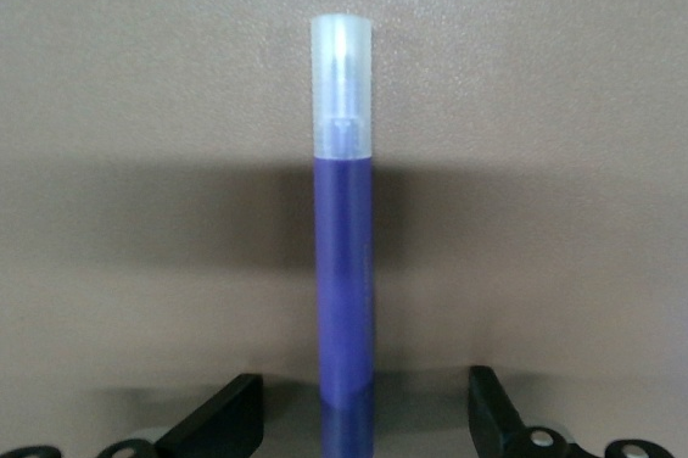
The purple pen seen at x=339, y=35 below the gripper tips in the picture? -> No.
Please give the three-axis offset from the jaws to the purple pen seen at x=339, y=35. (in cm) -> 0.3 centimetres to the left, 10.8 centimetres up, 3.7 centimetres back.
